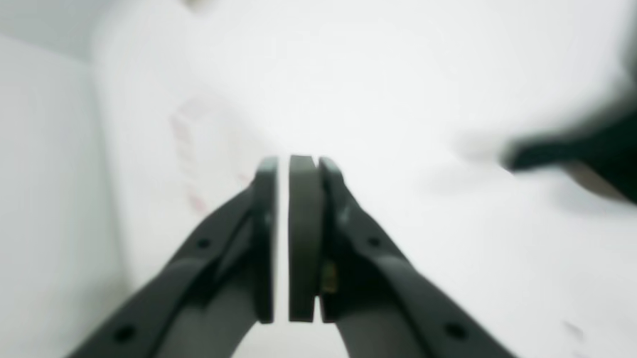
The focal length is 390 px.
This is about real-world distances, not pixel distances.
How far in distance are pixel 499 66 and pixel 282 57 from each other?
204 mm

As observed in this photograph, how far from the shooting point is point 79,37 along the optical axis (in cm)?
66.7

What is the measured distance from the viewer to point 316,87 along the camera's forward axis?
0.369 metres

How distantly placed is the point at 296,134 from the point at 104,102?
43.3cm

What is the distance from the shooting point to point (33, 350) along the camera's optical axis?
0.461 metres

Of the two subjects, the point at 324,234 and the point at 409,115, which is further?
the point at 409,115

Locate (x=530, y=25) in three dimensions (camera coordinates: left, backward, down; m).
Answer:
(-0.141, -0.273, -0.102)

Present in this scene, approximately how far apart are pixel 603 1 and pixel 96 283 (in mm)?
640

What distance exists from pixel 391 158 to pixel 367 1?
0.461 ft

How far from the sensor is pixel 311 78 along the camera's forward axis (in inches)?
14.68

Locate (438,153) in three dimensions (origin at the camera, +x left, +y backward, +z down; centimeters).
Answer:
(-8.9, -29.9, -1.8)

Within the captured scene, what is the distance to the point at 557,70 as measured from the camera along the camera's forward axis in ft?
0.859

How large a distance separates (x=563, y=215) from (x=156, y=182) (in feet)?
1.469

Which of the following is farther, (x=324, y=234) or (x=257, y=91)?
(x=257, y=91)

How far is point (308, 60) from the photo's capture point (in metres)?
0.378

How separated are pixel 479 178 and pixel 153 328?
0.264 m

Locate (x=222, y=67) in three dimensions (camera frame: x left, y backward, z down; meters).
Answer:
(0.112, -0.452, -0.128)

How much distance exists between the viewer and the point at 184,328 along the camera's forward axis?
2.55 inches

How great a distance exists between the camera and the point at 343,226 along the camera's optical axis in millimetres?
90

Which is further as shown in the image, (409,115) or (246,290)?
(409,115)

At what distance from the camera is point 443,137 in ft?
0.978

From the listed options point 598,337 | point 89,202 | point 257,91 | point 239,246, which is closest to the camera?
point 239,246

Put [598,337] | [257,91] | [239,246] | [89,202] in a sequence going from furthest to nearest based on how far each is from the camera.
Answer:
1. [89,202]
2. [257,91]
3. [598,337]
4. [239,246]
